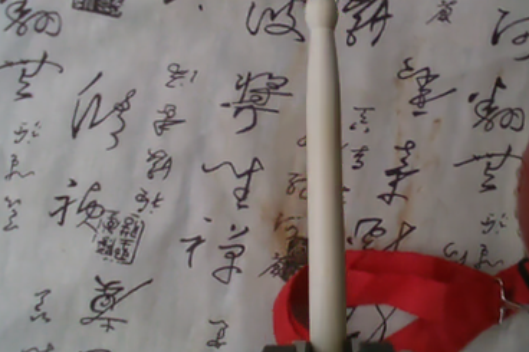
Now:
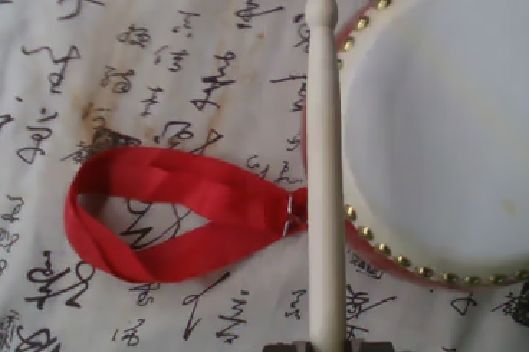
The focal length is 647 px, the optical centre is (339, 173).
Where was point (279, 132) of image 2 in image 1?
[471, 215]
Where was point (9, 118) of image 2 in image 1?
[199, 240]
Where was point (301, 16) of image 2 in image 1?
[475, 95]
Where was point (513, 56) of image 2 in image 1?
out of view
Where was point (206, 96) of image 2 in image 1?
[392, 189]
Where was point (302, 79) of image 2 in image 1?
[486, 158]
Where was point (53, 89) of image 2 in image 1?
[240, 204]
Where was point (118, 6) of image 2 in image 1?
[293, 111]
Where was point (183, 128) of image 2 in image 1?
[374, 225]
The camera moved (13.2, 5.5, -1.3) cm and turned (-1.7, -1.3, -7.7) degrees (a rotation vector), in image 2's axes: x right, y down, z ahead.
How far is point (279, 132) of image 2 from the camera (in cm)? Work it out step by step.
Same point in image 1: (471, 215)
Lens distortion: small
Without the rotation = (471, 215) rotated by (1.7, 1.3, 7.7) degrees = (480, 214)
Disparity in x = 480 - 279 = 201 px
Pixels from centre = 480 - 339 = 141 px
Depth = (focal length * move right - pixels from centre * move ahead) / disparity = (647 * 13.2 - 141 * (-1.3)) / 201 = (8540.4 - (-183.3)) / 201 = 8723.7 / 201 = 43.4 cm
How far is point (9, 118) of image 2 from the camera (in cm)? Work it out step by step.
Same point in image 1: (199, 240)
Lens distortion: small
Without the rotation = (199, 240) rotated by (1.7, 1.3, 7.7) degrees = (208, 202)
Disparity in x = 208 - 9 = 199 px
Pixels from centre = 208 - 339 = -131 px
Depth = (focal length * move right - pixels from centre * move ahead) / disparity = (647 * 13.2 - (-131) * (-1.3)) / 199 = (8540.4 - 170.3) / 199 = 8370.1 / 199 = 42.1 cm
